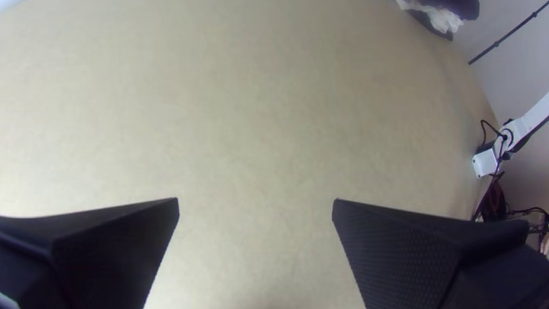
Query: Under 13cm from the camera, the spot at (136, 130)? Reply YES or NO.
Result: NO.
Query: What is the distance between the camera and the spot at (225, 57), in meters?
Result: 0.351m.
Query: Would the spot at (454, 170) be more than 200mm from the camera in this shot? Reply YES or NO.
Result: YES.
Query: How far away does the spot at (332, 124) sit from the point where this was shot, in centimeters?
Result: 37.9cm.
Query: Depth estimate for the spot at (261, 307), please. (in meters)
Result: 0.273m.
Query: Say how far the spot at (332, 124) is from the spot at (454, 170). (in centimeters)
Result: 31.3cm.
